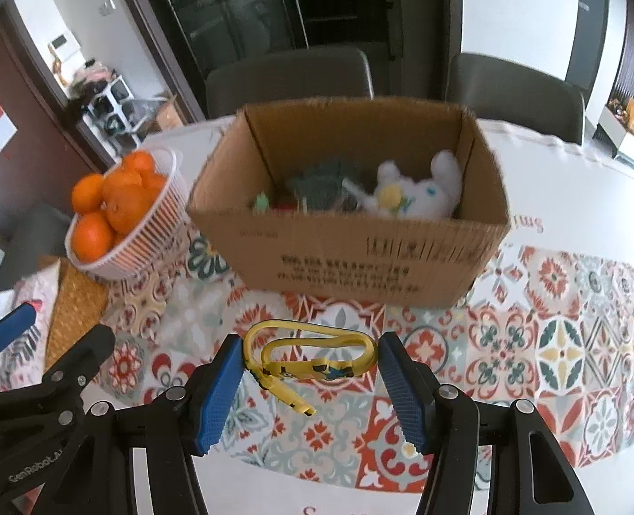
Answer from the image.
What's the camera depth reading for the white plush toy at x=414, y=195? 25.7 cm
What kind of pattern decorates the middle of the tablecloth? It has a patchwork of ornate, tile-like squares with floral designs.
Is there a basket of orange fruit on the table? Yes, a white basket holding orange fruit is on the table.
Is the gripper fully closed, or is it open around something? It is partly open, with a yellow looped object between its fingers.
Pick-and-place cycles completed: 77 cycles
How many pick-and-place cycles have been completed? 77 cycles
